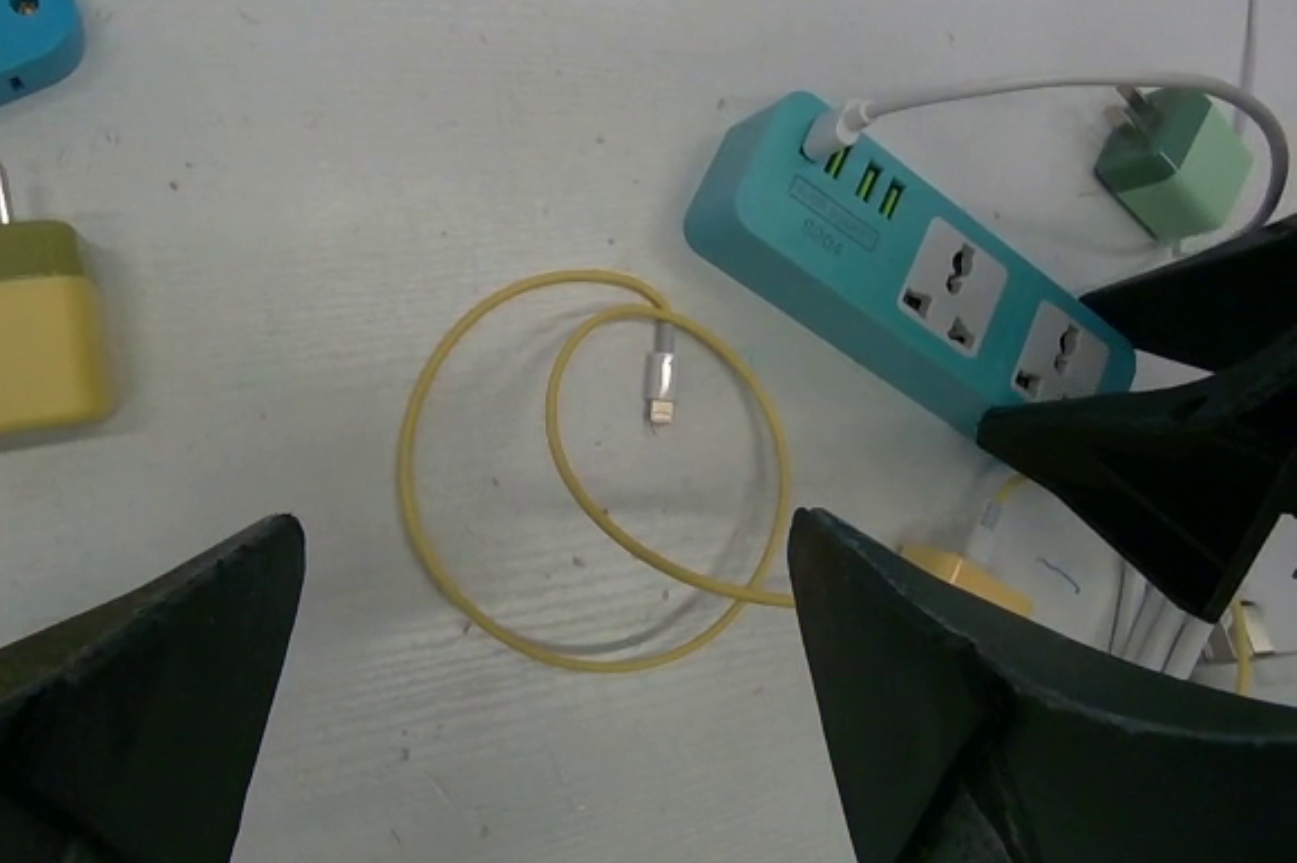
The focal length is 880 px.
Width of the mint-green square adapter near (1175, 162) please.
Approximately 0.050 metres.
